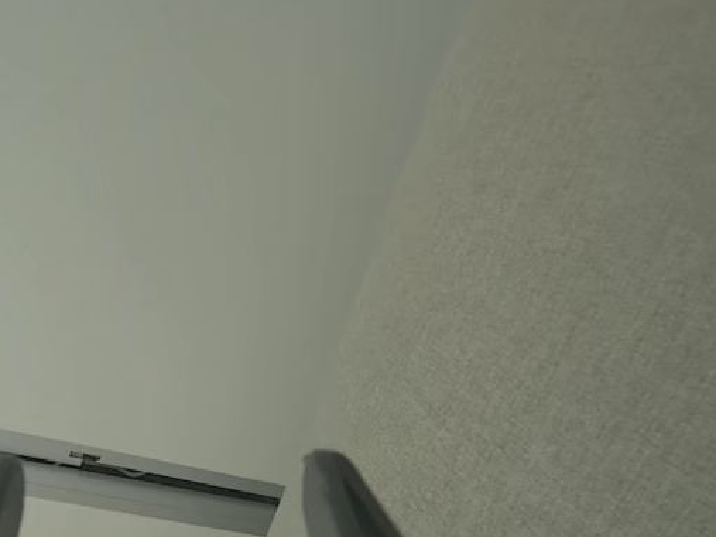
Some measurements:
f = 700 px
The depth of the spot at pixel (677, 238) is 9.0 inches.
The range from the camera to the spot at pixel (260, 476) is 30.1 inches.
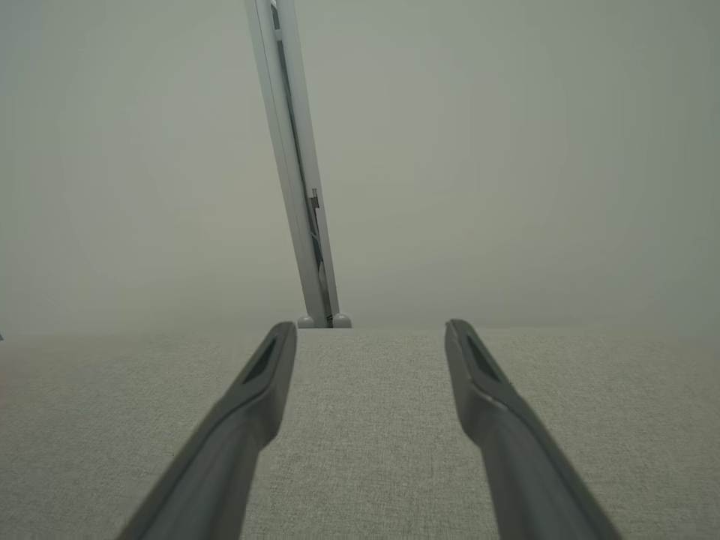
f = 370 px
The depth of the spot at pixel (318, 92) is 24.3 inches.
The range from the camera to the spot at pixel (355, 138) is 24.9 inches.
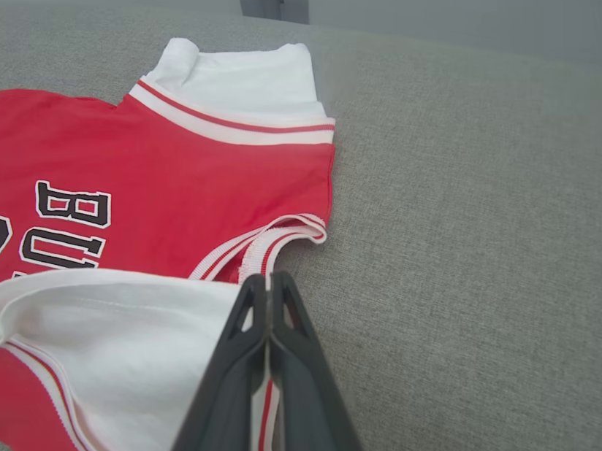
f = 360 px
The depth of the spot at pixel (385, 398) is 6.7 inches.
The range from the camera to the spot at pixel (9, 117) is 10.5 inches.
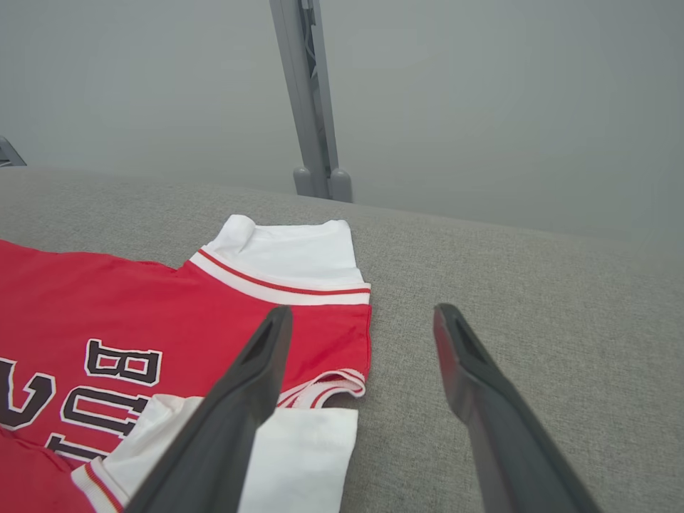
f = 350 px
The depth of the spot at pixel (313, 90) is 23.2 inches.
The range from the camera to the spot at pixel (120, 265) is 11.9 inches.
